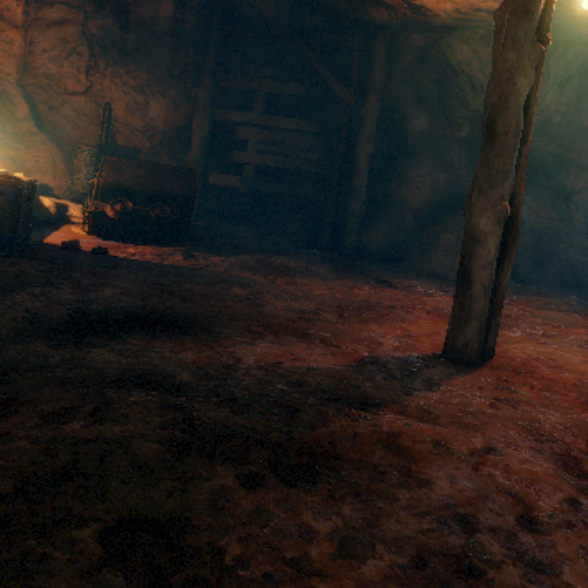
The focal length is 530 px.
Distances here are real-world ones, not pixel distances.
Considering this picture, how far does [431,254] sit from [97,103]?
7471 mm

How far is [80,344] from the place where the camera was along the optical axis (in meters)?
3.93

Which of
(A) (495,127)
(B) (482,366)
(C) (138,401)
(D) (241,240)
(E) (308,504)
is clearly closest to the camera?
(E) (308,504)

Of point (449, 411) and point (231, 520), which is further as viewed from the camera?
point (449, 411)

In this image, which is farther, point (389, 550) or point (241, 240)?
point (241, 240)

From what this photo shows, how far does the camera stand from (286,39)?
998 centimetres

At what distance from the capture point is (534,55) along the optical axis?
412 centimetres

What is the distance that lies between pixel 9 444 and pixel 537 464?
2539 millimetres

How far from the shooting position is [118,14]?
10528 mm

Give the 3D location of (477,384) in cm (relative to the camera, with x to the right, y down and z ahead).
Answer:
(146, 69, 423)

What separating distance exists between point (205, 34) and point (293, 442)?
1005 centimetres

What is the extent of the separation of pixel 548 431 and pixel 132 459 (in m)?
2.62

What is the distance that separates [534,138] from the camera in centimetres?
1103

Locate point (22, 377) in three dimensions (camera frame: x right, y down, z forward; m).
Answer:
(-1.53, 0.45, 3.25)

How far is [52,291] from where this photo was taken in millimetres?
4837

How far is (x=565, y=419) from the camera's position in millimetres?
3762

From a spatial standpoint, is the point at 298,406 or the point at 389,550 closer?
the point at 389,550

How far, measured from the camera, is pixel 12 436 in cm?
236

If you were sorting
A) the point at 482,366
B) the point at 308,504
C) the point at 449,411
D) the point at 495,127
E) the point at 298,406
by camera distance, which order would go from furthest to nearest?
1. the point at 482,366
2. the point at 495,127
3. the point at 449,411
4. the point at 298,406
5. the point at 308,504

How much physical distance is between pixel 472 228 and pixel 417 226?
21.0ft

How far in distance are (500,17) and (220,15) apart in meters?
7.66

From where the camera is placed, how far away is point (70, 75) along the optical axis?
10.5m

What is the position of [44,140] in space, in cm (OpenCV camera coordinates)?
(-498, -313, 1067)
